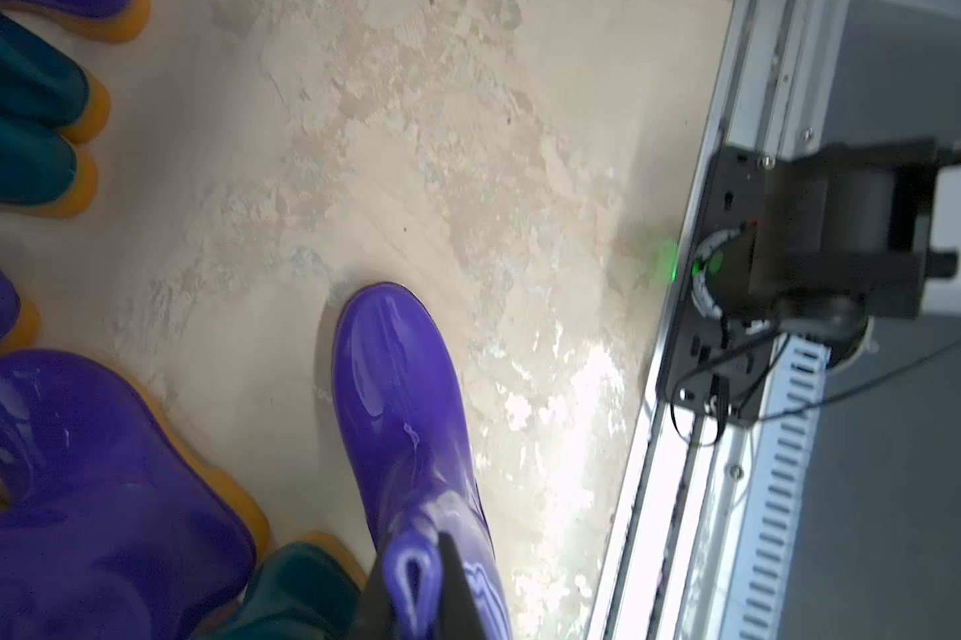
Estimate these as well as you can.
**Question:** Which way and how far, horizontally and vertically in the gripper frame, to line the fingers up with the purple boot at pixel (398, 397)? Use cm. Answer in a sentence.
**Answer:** Move the gripper 1.6 cm to the left and 8.9 cm down.

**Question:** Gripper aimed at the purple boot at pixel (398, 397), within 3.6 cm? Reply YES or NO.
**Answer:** NO

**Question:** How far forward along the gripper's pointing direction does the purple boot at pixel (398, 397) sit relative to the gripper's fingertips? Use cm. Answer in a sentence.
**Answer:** Along where the gripper points, the separation between its tips and the purple boot at pixel (398, 397) is 16.5 cm.

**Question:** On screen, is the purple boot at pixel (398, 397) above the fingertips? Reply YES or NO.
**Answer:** YES.

